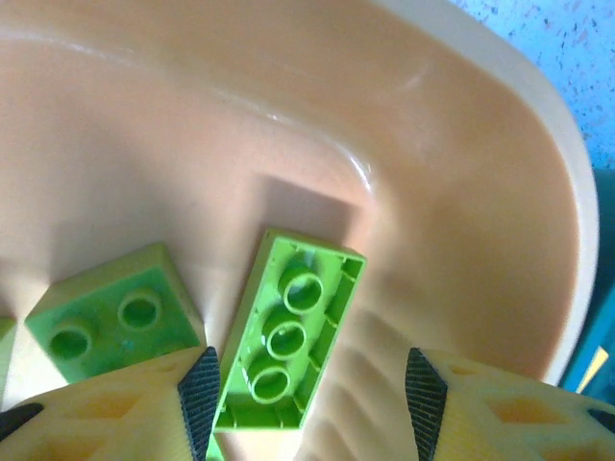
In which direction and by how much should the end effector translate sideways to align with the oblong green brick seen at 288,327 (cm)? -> left 0.8 cm
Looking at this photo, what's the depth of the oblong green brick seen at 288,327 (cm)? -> about 11.9 cm
